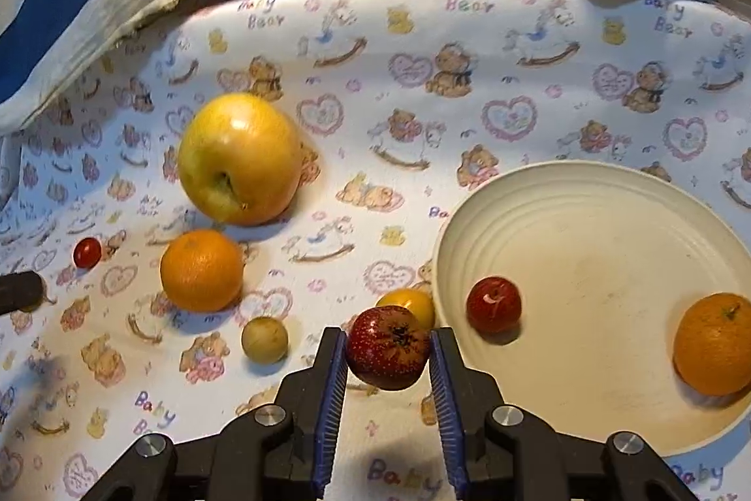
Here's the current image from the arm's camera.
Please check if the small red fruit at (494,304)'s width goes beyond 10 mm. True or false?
true
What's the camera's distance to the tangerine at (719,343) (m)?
0.122 m
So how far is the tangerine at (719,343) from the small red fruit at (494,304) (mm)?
108 mm
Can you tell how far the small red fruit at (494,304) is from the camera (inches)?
6.9 in
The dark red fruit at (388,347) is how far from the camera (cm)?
11.3 cm
